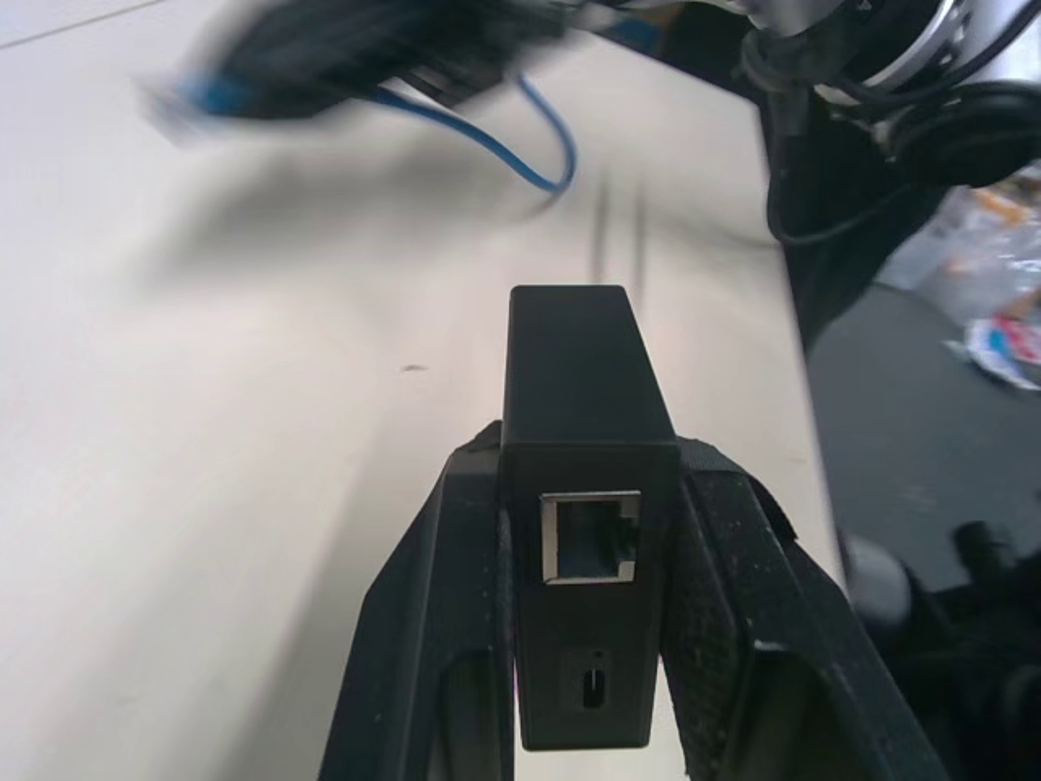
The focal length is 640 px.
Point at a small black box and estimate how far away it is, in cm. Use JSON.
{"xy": [591, 451], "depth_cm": 7.1}
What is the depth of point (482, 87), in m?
0.240
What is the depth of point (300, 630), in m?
0.155
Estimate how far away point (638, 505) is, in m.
0.073
